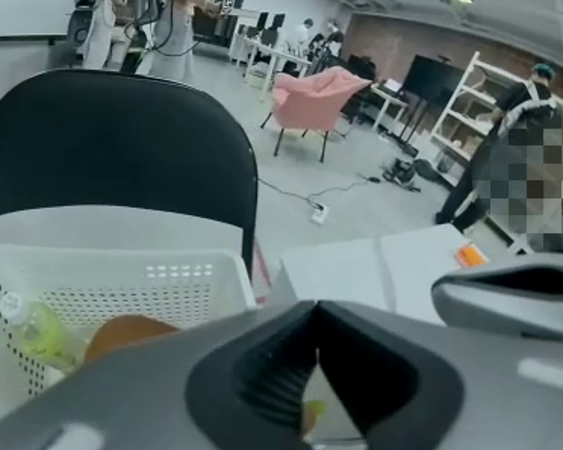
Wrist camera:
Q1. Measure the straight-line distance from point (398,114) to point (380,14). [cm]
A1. 285.9 centimetres or so.

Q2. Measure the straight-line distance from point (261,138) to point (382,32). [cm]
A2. 489.4 centimetres or so.

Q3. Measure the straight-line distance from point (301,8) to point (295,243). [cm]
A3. 577.5 centimetres or so.

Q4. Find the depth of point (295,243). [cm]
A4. It's about 123.5 centimetres away.

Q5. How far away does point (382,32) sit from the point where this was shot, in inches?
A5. Somewhere near 154.3 inches.

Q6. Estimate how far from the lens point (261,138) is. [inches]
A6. Maybe 80.6 inches.

